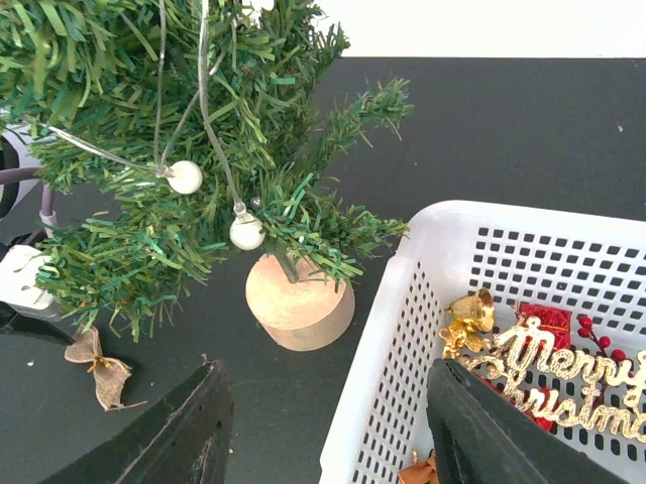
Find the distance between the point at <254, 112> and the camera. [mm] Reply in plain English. From the viewpoint of this photo, the point at <254, 112> is 150 mm away.
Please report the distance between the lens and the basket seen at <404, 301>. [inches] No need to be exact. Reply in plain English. Seen from the camera, the basket seen at <404, 301> lies at a depth of 11 in.
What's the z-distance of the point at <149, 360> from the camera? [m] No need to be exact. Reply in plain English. Looking through the camera, the point at <149, 360> is about 0.40 m away.
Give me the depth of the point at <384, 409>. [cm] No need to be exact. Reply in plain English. The distance from the camera to the point at <384, 409> is 25 cm.
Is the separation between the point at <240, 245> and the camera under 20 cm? yes
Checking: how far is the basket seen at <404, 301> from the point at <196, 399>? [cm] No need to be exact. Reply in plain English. The actual distance between the basket seen at <404, 301> and the point at <196, 399> is close to 21 cm.
